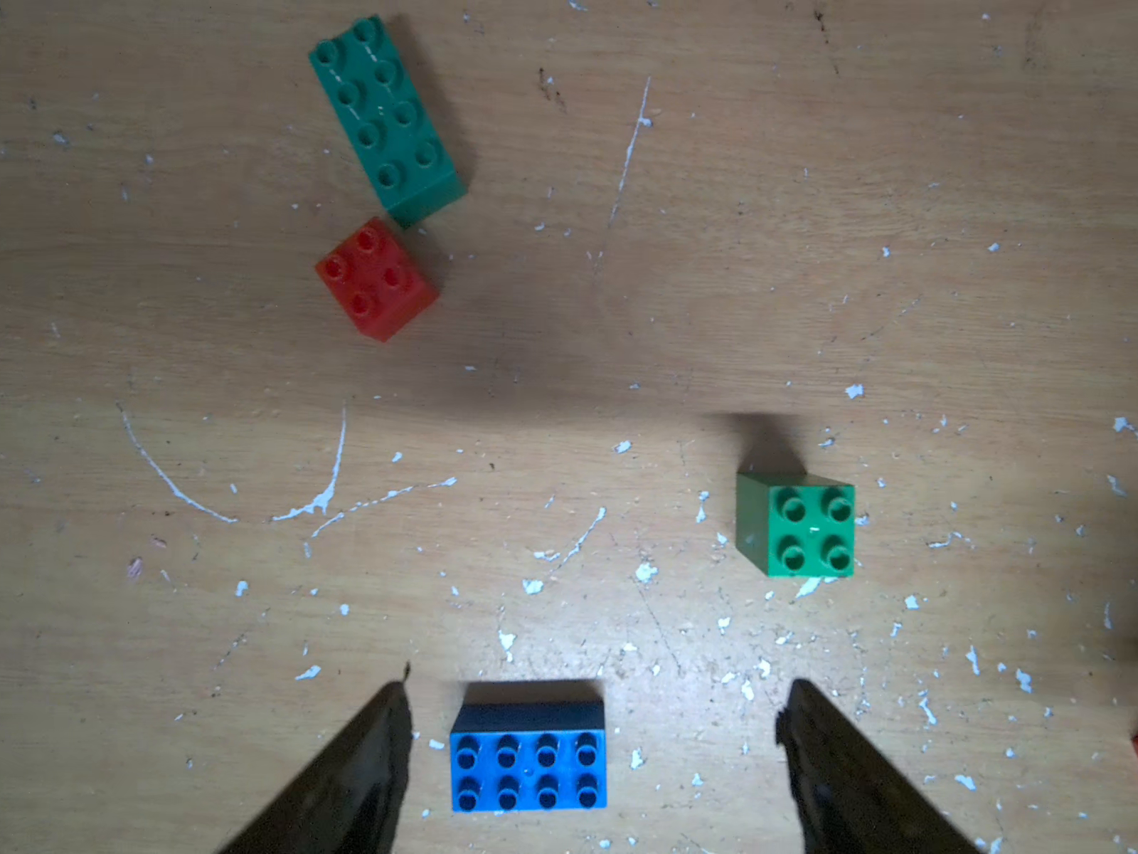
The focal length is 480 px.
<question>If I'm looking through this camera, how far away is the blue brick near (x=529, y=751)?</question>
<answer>I'd say 19.7 cm.</answer>
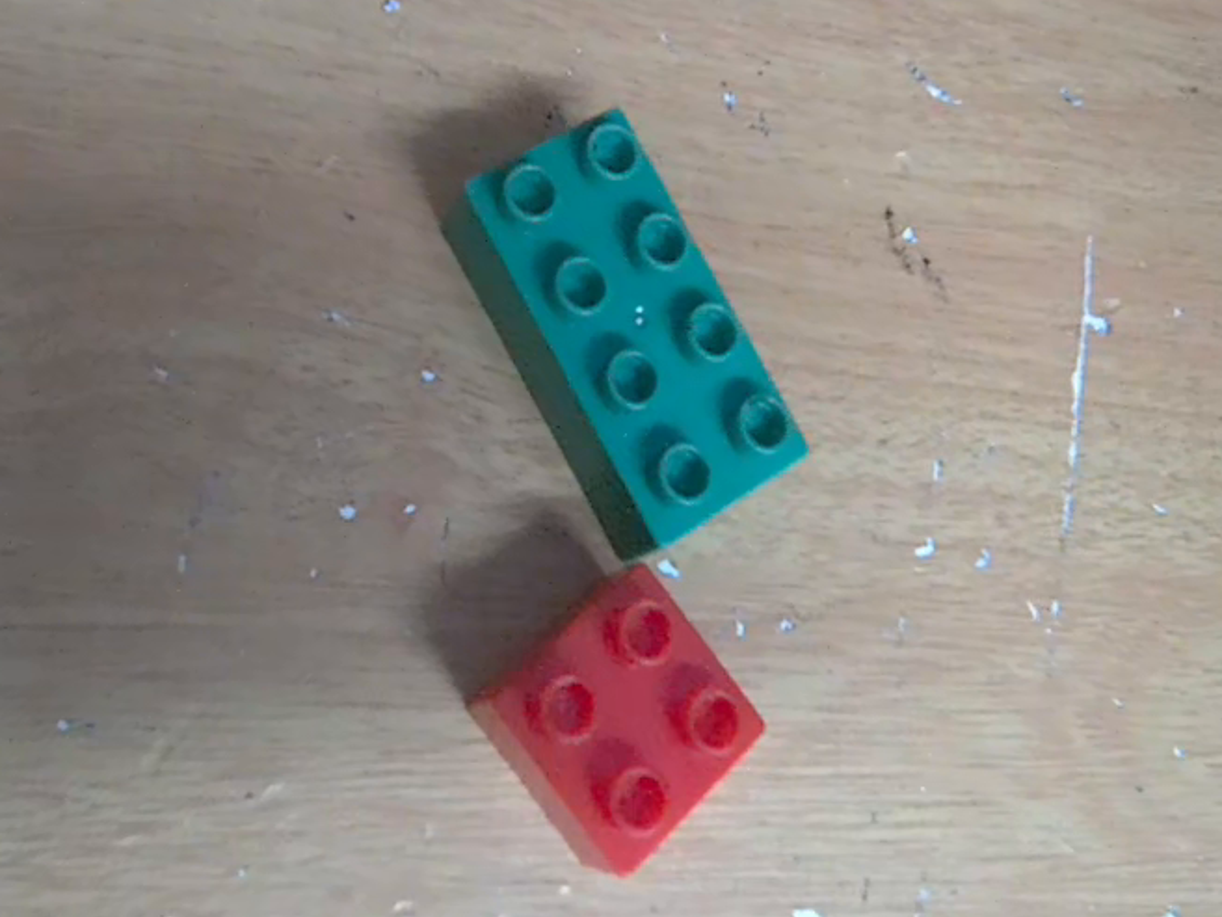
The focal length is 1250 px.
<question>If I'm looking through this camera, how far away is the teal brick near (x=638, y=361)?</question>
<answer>I'd say 20.3 cm.</answer>
